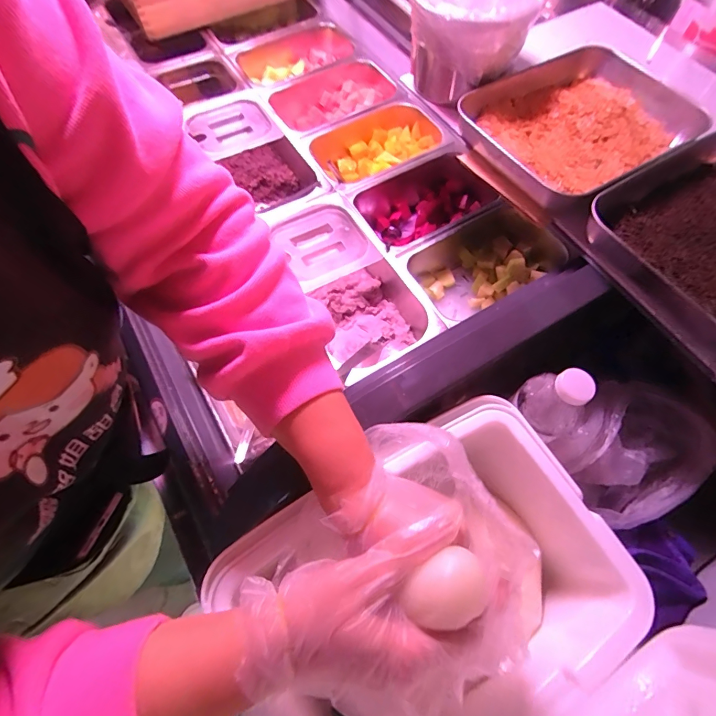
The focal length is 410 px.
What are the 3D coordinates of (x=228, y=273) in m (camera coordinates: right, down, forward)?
(-0.086, -0.056, 0.273)

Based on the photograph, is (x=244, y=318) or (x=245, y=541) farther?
(x=245, y=541)

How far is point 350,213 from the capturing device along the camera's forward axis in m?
0.672

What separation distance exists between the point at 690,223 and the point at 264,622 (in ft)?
1.812

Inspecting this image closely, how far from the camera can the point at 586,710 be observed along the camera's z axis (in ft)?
0.928

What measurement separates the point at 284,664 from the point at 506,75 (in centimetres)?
63.9

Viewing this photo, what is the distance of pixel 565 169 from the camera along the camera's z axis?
1.575 ft

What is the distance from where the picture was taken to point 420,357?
39.2cm

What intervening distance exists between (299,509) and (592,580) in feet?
0.895

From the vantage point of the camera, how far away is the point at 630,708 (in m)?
0.269

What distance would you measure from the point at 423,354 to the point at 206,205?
8.96 inches

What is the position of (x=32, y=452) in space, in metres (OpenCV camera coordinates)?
(-0.201, 0.059, 0.257)

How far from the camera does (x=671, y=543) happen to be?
1.557 ft

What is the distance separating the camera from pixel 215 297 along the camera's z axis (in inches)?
10.83

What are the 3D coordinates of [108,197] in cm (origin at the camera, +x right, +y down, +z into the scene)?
(-13.7, -8.8, 22.8)

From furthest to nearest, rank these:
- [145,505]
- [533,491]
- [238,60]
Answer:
[238,60] → [145,505] → [533,491]

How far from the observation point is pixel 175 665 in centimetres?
21.9

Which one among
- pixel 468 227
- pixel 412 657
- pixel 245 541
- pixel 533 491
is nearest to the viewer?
pixel 412 657

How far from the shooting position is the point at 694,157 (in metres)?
0.471

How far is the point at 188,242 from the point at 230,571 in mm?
252

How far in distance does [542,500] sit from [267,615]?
0.901 feet

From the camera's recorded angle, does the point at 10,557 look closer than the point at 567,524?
Yes

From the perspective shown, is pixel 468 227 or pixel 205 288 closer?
pixel 205 288
